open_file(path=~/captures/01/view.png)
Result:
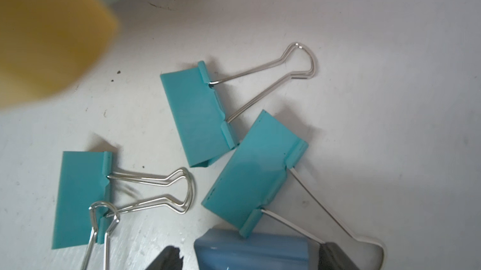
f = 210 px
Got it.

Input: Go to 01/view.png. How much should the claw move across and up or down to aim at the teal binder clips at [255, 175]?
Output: 0.5 cm right, then 2.8 cm up
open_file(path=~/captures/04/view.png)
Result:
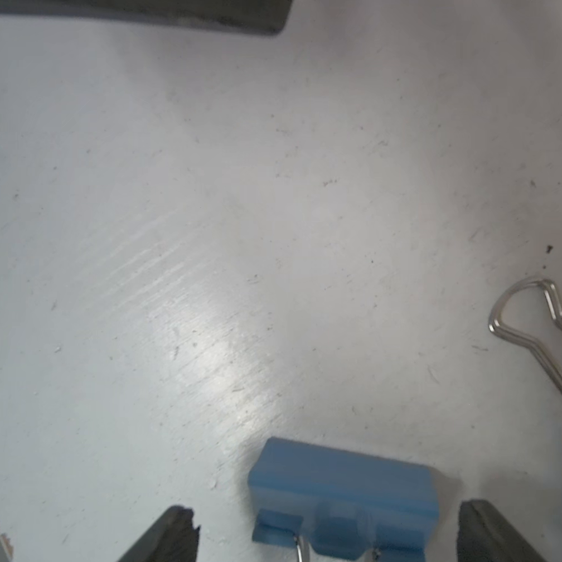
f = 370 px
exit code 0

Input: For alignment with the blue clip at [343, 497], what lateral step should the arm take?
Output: 0.7 cm right
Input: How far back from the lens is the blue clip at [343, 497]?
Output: 9.8 cm
